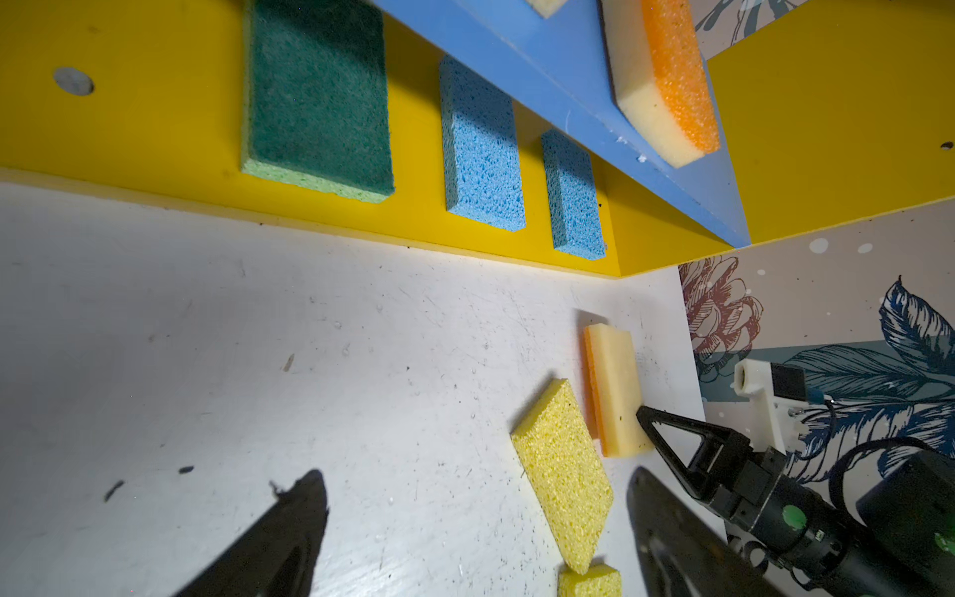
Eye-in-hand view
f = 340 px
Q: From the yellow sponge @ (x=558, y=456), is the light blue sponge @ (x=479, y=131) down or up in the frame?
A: up
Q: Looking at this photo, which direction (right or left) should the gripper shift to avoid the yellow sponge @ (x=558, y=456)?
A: left
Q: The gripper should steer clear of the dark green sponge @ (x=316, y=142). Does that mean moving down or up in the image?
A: down
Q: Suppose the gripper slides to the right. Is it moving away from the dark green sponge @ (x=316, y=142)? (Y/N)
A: Y
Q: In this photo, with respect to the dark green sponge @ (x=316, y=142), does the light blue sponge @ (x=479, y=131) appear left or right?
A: right
